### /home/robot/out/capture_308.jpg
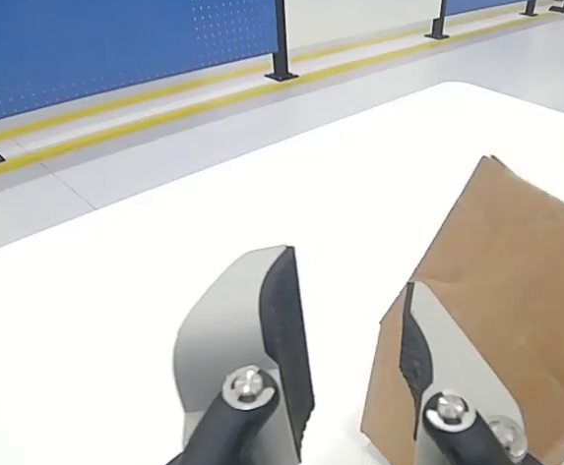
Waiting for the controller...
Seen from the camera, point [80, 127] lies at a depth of 226.5cm.
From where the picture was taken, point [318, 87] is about 265.1cm away.
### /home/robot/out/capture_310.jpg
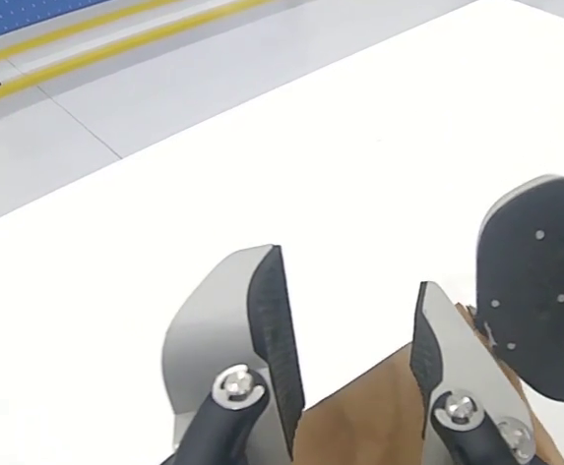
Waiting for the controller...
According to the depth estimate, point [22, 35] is 204.4cm from the camera.
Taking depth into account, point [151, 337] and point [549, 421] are 22.7cm apart.
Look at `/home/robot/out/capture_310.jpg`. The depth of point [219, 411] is 8.4cm.
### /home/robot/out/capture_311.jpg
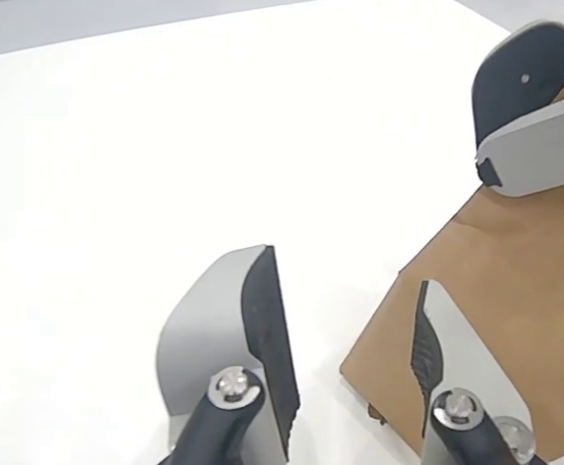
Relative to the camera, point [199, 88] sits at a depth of 38.4cm.
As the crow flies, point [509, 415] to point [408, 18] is 58.9cm.
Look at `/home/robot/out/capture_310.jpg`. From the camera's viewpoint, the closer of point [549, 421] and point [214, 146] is point [549, 421].
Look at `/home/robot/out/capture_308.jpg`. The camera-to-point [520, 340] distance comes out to 15.2cm.
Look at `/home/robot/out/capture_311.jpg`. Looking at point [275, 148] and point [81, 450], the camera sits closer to point [81, 450].
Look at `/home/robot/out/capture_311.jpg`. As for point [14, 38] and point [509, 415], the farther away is point [14, 38].
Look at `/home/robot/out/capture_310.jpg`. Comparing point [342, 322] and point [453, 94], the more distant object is point [453, 94].
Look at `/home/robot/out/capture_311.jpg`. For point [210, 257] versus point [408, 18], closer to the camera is point [210, 257].
